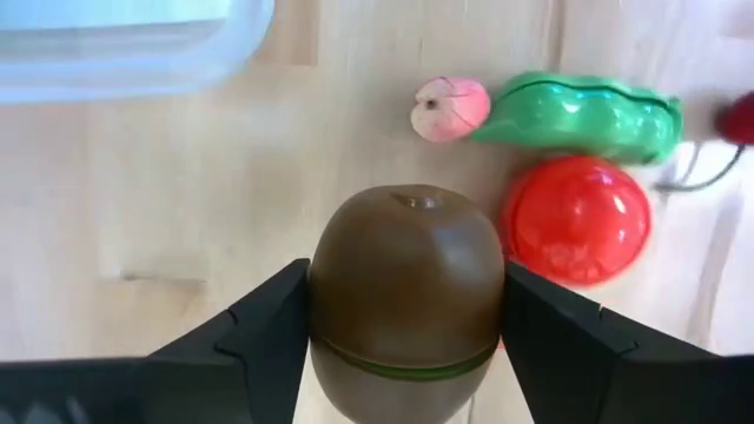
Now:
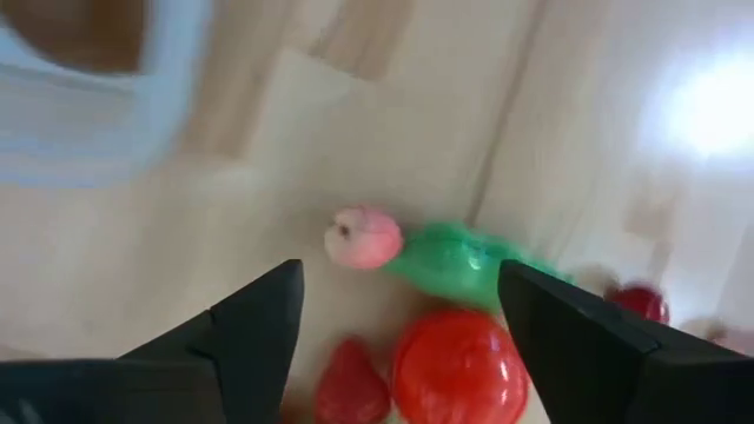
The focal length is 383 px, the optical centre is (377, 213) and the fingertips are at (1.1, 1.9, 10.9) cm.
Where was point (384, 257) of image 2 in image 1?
[476, 118]
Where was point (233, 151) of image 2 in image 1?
[304, 59]
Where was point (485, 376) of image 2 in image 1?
[600, 215]
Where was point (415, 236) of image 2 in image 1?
[501, 92]
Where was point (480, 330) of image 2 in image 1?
[586, 171]
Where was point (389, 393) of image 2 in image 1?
[509, 253]
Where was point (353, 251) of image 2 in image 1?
[444, 121]
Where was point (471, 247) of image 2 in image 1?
[562, 90]
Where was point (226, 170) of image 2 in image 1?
[302, 77]
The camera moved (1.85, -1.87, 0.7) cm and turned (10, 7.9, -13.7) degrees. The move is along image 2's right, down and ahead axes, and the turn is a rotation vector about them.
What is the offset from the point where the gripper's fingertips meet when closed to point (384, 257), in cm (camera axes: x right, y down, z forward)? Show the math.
Same point in image 1: (476, 118)
Lens distortion: small
Without the rotation = (476, 118) rotated by (-10, -7.9, 13.7) degrees = (431, 206)
Parallax in y = 206 - 257 = -51 px
Pixels from centre = 206 - 213 = -7 px
Depth = (focal length · move down - pixels from centre · move ahead) / parallax = (383 · (-1.87) - (-7) · 0.7) / (-51) = (-716.21 - (-4.9)) / (-51) = -711.31 / (-51) = 13.9 cm
Right of the camera = (x - centre x) · depth / focal length = (384 - 377) · 13.9 / 383 = 0.3 cm
Down from the camera = (y - centre y) · depth / focal length = (257 - 213) · 13.9 / 383 = 1.6 cm
From the fingertips = (right, down, depth) - fingertips = (0.3, 1.6, 13.9) - (1.1, 1.9, 10.9) = (-0.8, -0.3, 3.0) cm
If I closed now, would that point be between the fingertips? no
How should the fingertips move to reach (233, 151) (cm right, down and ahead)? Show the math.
Same point in image 1: (304, 59)
Lens distortion: small
Without the rotation = (304, 59) rotated by (-10, -7.9, 13.7) degrees = (284, 110)
Parallax in x = 284 - 233 = 51 px
Pixels from centre = 284 - 377 = -93 px
Depth = (focal length · move right - pixels from centre · move ahead) / parallax = (383 · 1.85 - (-93) · 0.7) / 51 = (708.55 - (-65.1)) / 51 = 773.65 / 51 = 15.2 cm
Right of the camera = (x - centre x) · depth / focal length = (233 - 377) · 15.2 / 383 = -5.7 cm
Down from the camera = (y - centre y) · depth / focal length = (151 - 213) · 15.2 / 383 = -2.5 cm
From the fingertips = (right, down, depth) - fingertips = (-5.7, -2.5, 15.2) - (1.1, 1.9, 10.9) = (-6.8, -4.4, 4.3) cm
If I closed now, would that point be between the fingertips? no
